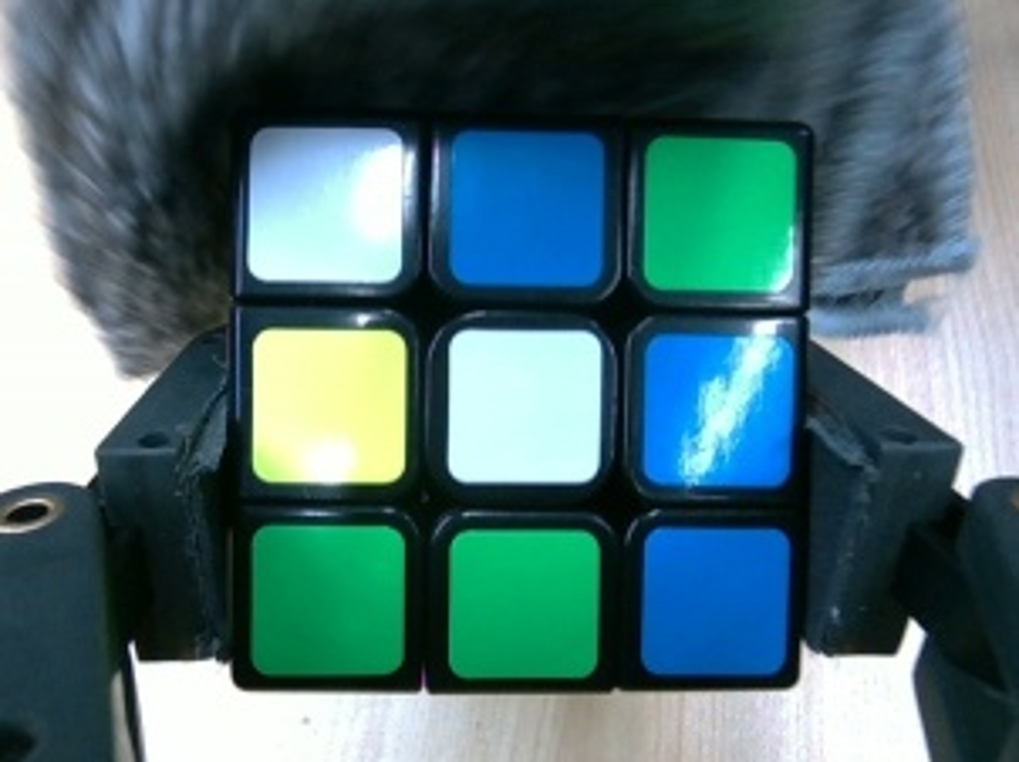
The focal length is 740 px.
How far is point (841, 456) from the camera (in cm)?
7.5
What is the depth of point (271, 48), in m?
0.09
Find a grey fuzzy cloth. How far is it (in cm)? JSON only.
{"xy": [143, 59], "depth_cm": 8.6}
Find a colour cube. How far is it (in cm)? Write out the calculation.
Pixel: (521, 281)
Opposite edges: (515, 690), (521, 124)
Size in pixels = sqrt((521 - 515)^2 + (690 - 124)^2) = 566 px
Real size ≈ 6.4 cm
Distance = focal length * real size / size in pixels = 740 * 6.4 / 566 = 8.4 cm
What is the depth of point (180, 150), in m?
0.10
